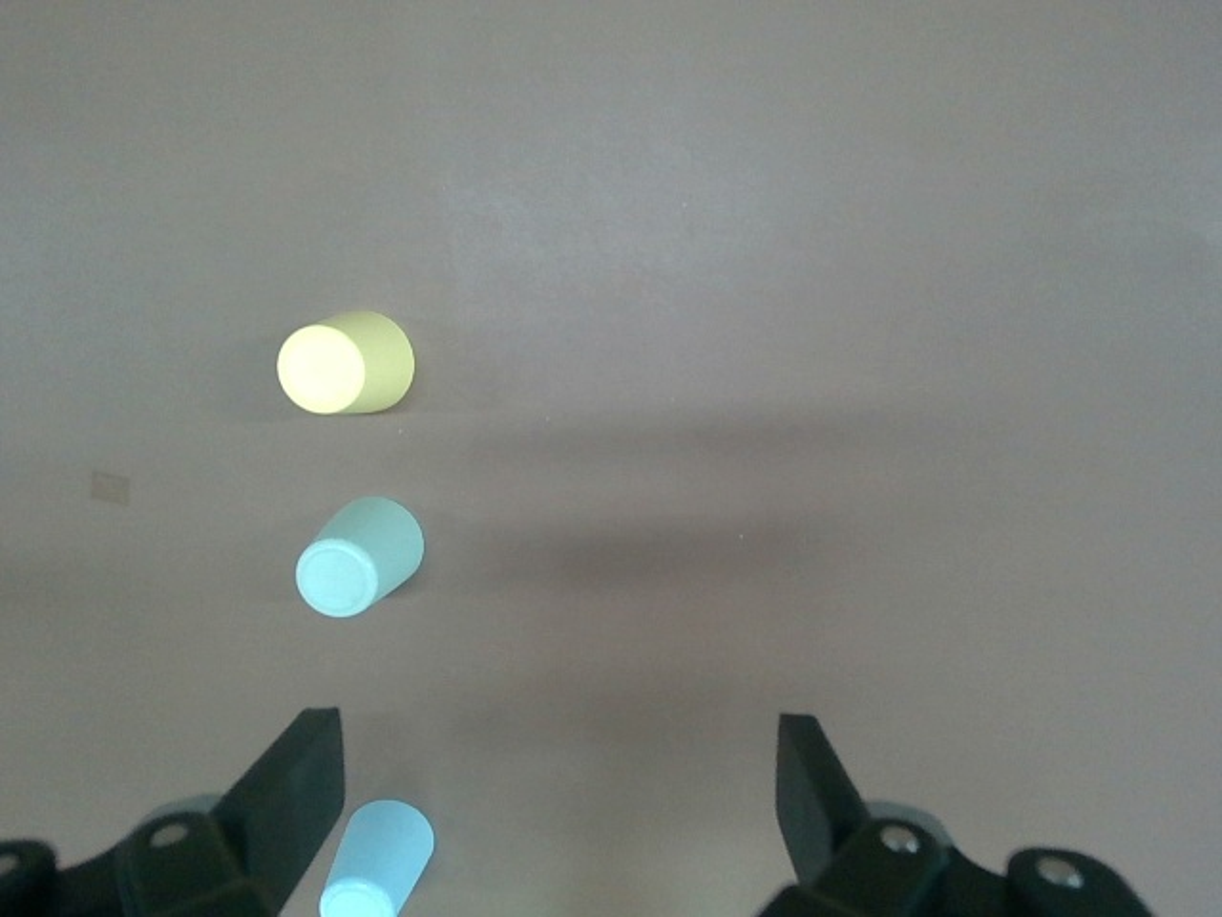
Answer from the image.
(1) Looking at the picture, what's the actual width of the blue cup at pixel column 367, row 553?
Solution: 6.4 centimeters
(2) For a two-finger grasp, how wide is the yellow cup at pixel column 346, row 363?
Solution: 6.7 centimeters
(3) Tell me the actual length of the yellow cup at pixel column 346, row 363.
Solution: 9.6 centimeters
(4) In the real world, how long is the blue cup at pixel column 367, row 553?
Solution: 10.1 centimeters
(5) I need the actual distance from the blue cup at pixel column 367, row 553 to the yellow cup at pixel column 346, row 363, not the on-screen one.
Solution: 12.8 centimeters
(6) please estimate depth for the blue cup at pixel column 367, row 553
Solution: 50.0 centimeters
